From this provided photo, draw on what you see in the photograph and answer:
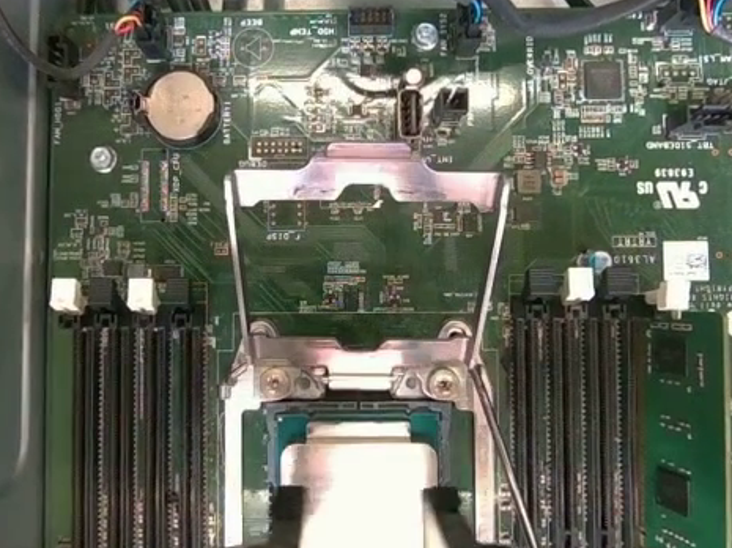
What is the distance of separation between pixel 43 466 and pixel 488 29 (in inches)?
7.12

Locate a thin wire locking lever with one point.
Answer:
(498, 436)

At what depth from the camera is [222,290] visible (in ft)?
0.58

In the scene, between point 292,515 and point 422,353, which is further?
point 422,353

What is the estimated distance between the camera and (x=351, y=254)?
180 mm

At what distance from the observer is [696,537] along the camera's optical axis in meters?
0.15

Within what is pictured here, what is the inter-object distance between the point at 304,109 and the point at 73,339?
3.68 inches

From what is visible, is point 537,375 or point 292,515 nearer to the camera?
point 292,515

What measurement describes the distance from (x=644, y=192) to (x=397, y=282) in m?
0.08

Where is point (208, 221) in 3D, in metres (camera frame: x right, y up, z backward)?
(-0.046, 0.015, -0.179)

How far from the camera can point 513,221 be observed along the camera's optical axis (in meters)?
0.18

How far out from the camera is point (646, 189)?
0.18m

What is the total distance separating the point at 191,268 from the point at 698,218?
14.7 centimetres

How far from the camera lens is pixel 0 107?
15.7cm

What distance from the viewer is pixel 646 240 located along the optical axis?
18.3 centimetres

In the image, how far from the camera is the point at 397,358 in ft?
0.57

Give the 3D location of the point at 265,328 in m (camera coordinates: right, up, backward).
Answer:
(-0.029, -0.015, -0.177)

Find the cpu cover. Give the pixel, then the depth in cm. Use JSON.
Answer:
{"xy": [367, 178], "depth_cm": 17.7}

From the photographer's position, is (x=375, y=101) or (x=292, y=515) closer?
(x=292, y=515)
